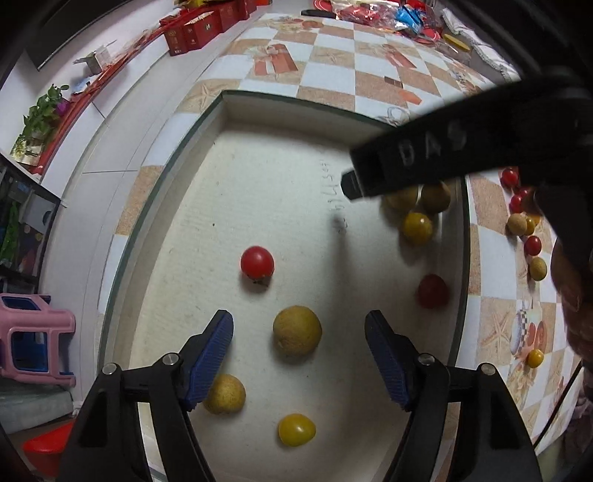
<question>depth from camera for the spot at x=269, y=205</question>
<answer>Relative to the camera, the spot at x=269, y=205 sits at a depth of 15.5 centimeters.</answer>
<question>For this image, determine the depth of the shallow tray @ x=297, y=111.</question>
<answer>The shallow tray @ x=297, y=111 is at a depth of 15.7 centimeters.</answer>
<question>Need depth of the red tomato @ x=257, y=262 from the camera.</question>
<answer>From the look of it, the red tomato @ x=257, y=262 is 12.8 centimeters from the camera.</answer>
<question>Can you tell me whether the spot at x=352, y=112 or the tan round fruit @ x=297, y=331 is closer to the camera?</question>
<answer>The nearer to the camera, of the spot at x=352, y=112 and the tan round fruit @ x=297, y=331, is the tan round fruit @ x=297, y=331.</answer>
